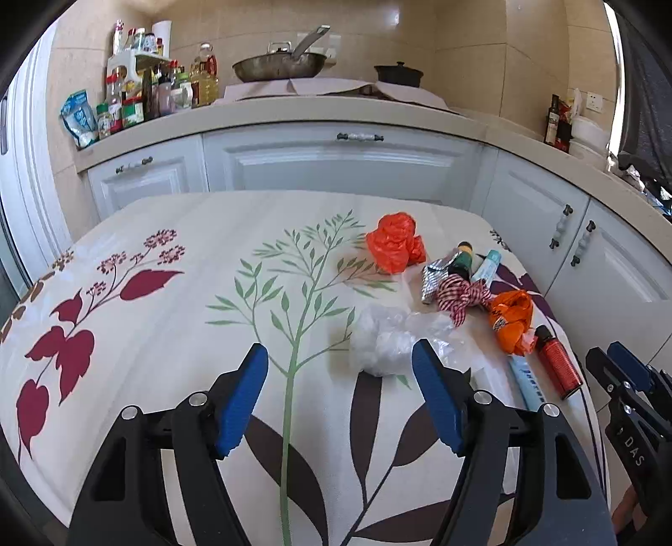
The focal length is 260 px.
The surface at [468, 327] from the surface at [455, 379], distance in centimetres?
Around 13.7 cm.

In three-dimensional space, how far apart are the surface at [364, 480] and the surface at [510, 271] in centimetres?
approx 28.4 cm

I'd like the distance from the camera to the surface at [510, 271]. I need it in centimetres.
Approximately 27.1 cm.

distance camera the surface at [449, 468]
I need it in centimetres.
The surface at [449, 468] sits about 11.2 cm away.

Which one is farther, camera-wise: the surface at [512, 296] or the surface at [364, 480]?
It would be the surface at [512, 296].

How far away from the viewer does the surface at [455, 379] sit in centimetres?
8.4 cm.

